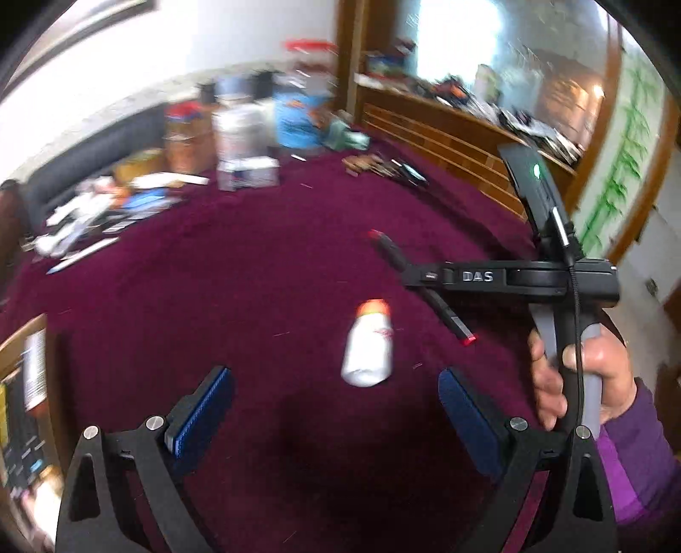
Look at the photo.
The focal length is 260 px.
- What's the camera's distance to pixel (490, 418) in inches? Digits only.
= 2.7
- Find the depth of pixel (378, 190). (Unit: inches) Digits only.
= 14.4
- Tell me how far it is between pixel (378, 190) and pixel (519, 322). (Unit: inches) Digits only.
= 10.5
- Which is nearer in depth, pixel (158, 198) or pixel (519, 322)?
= pixel (519, 322)
